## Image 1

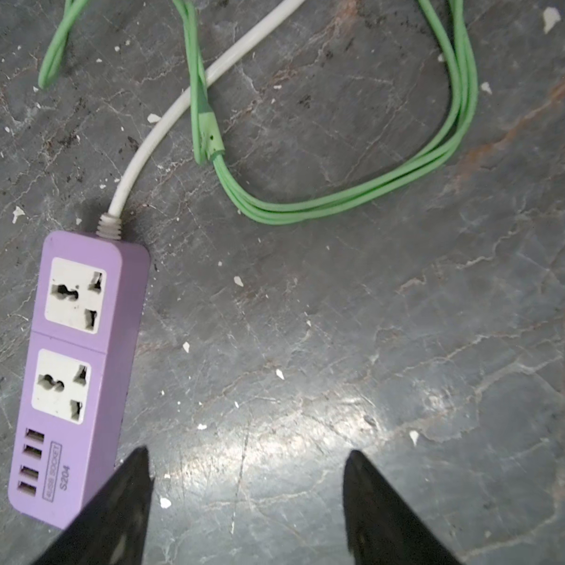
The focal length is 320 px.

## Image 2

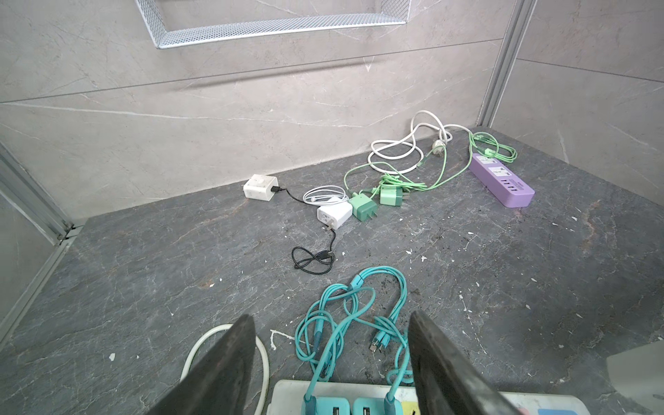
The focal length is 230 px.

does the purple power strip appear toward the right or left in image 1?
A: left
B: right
A
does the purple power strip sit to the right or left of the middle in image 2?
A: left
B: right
B
